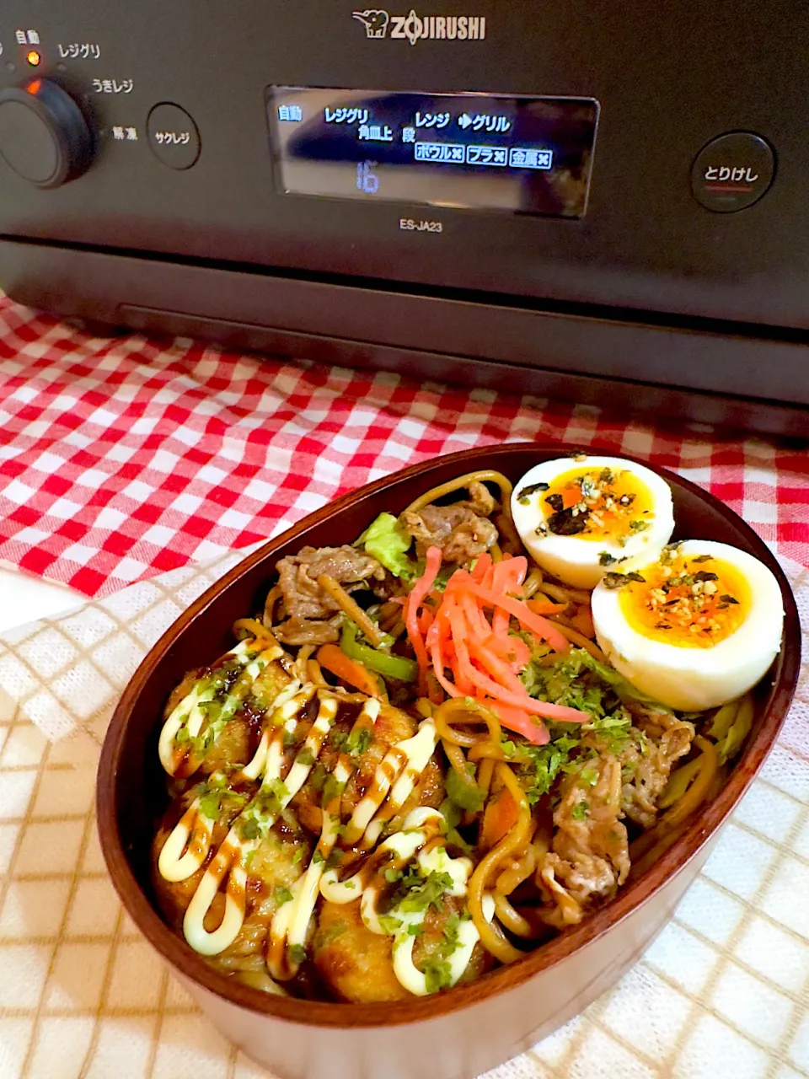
| nearer to lens (the fried takoyaki ball at <373, 958> / the cabbage piece at <391, 546>) | the fried takoyaki ball |
| the halved soft-boiled egg at <690, 624> measured width | 4.2 centimeters |
| the fried takoyaki ball at <373, 958> actual length | 3.5 centimeters |
| the halved soft-boiled egg at <690, 624> camera range | 30.8 centimeters |
